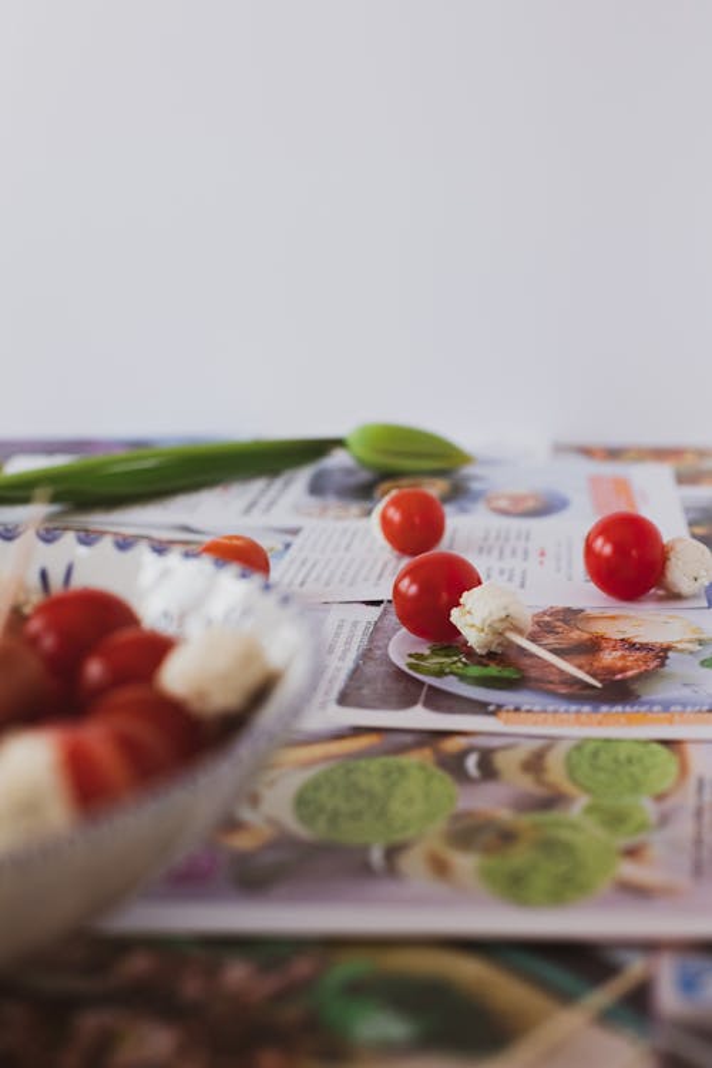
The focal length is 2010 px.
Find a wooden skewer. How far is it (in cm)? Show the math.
Pixel: (551, 658)
Opposite edges: (504, 631), (601, 687)
Size in pixels = √((601 − 504)² + (687 − 631)²) = 112 px
Actual size ≈ 3.2 cm
Depth = focal length × actual size ÷ size in pixels = 2010 × 3.2 ÷ 112 = 57.4 cm
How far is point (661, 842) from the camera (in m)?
0.479
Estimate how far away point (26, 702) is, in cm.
45.5
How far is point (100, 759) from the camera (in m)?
0.421
